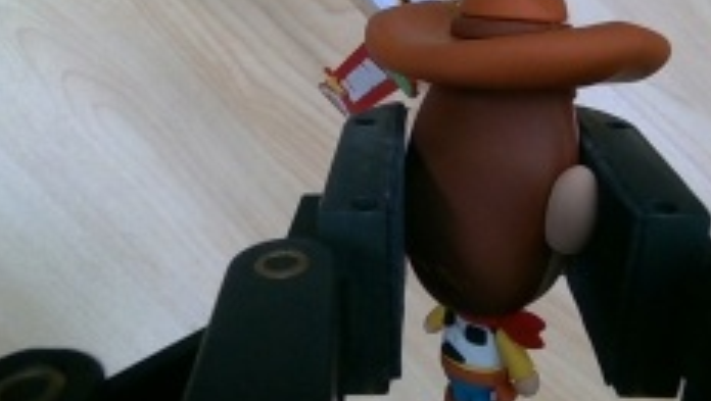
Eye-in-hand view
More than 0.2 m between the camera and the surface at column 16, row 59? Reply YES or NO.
YES.

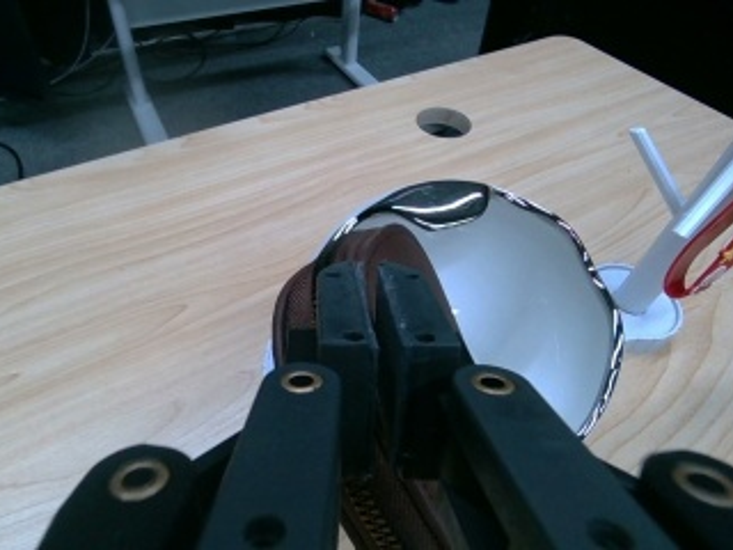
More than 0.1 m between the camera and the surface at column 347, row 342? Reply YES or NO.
NO.

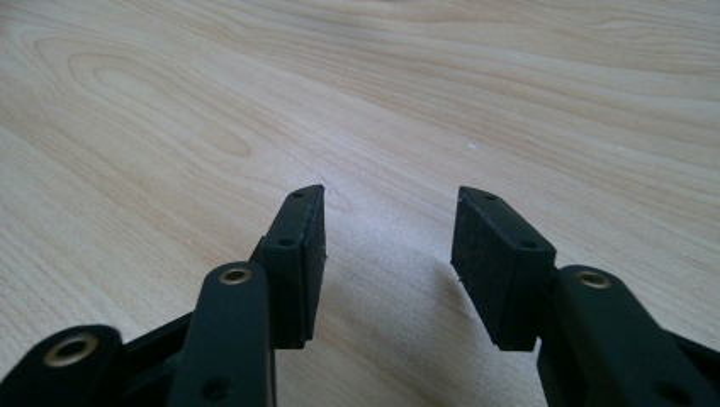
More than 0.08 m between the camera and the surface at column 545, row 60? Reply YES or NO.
YES.

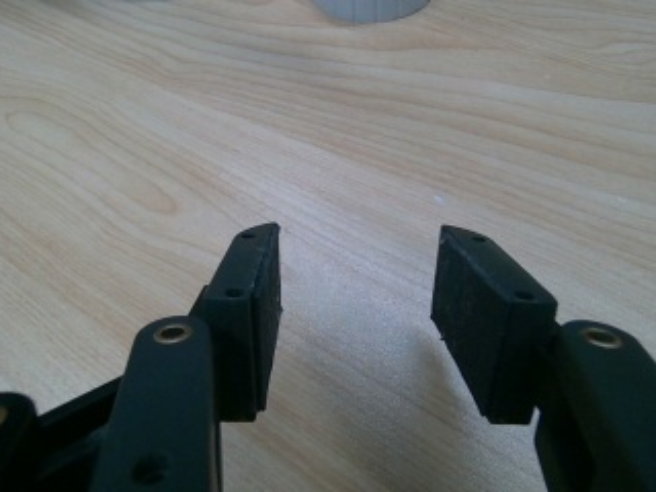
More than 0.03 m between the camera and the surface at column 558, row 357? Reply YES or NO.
YES.

